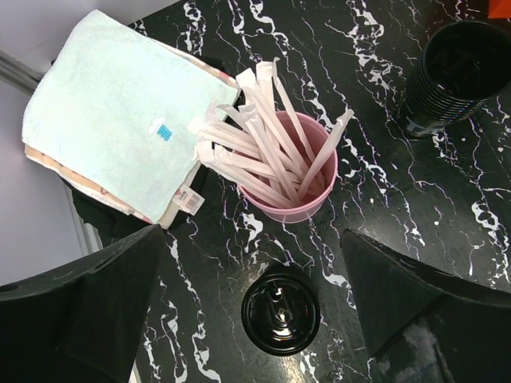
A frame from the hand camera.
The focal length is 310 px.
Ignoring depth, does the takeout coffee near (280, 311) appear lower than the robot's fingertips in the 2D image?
Yes.
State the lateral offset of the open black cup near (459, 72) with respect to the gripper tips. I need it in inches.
About 9.5 inches to the right, I think.
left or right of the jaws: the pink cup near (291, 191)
That's right.
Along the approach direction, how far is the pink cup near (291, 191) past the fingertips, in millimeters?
About 174 millimeters.
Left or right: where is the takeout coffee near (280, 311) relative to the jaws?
It's right for the takeout coffee near (280, 311).
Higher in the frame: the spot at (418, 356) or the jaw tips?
In the frame, the jaw tips appear higher than the spot at (418, 356).
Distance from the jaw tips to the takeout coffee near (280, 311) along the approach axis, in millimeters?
50 millimeters forward.
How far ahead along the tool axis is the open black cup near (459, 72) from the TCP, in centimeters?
26.9 centimeters.
